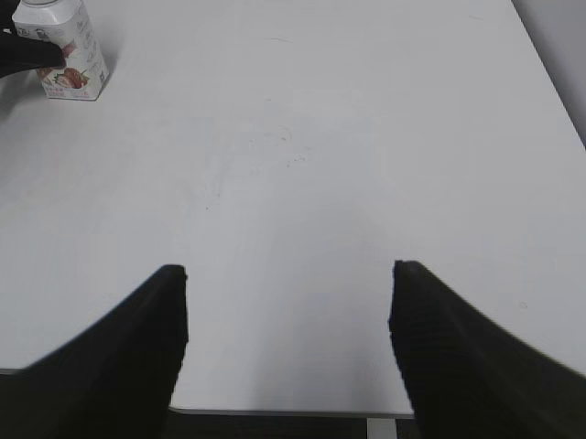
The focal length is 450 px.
Operator: What is the depth gap between the gripper fingertips and the bottle, along the approach direction only? I need it in centimetres. No need to be exact. Answer in JSON.
Robot: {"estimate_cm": 35}
Operator: Should the end effector go left or right so it's aligned with the bottle? Answer in JSON.
Robot: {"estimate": "left"}
Operator: Based on the wrist camera, what up or down move of the end effector aligns it with the bottle? I need it in centimetres. No need to be exact. Answer in JSON. Positive means up.
Robot: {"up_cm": 5}
